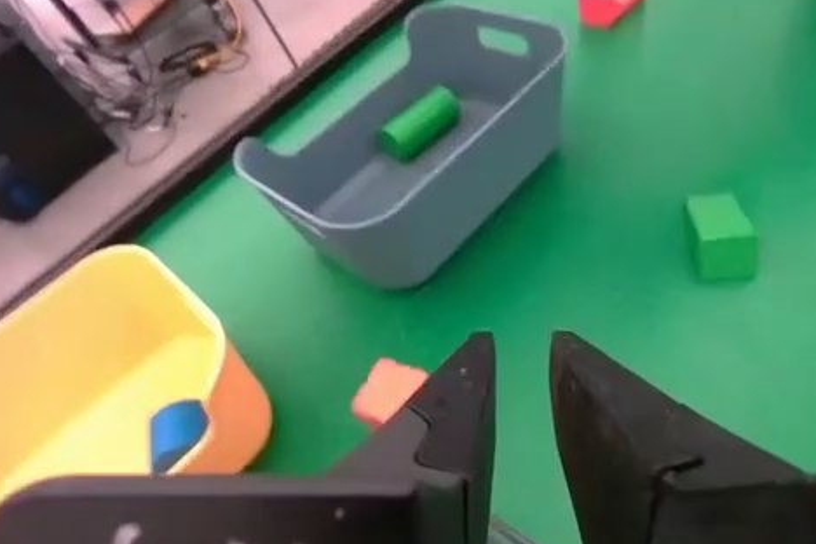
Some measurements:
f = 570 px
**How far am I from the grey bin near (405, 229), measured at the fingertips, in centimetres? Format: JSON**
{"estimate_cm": 20.8}

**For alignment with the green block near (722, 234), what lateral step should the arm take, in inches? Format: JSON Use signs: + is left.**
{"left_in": -5.0}

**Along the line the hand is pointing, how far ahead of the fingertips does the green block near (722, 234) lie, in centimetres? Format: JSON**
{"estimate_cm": 20.1}

